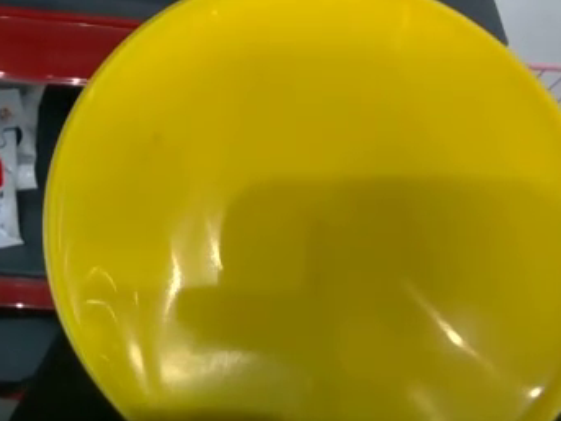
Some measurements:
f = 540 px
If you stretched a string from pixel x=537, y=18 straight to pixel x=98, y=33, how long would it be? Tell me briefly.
Roughly 79.1 inches.
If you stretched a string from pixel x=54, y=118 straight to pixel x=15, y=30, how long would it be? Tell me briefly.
Roughly 19.3 inches.
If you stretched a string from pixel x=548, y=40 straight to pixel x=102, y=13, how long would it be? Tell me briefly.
Roughly 77.3 inches.
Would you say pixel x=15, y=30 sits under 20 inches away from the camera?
Yes
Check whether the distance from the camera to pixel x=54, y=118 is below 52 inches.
Yes
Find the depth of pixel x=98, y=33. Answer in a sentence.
It's roughly 10.9 inches from the lens.
